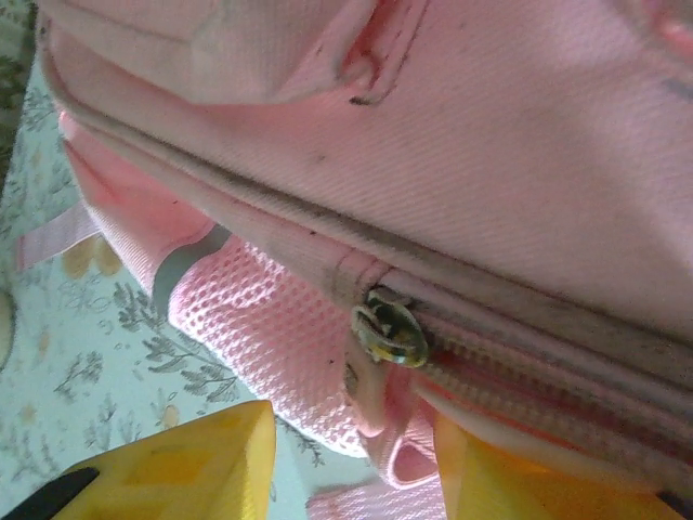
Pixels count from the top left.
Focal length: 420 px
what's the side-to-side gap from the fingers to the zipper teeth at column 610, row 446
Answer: right by 1.4 in
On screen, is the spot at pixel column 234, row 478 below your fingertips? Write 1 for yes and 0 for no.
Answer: 1
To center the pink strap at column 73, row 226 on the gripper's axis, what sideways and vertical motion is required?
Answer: left by 7.0 in and down by 0.9 in
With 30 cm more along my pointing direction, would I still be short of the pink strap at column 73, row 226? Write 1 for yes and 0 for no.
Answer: 0
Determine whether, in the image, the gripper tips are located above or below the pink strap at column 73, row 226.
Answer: below
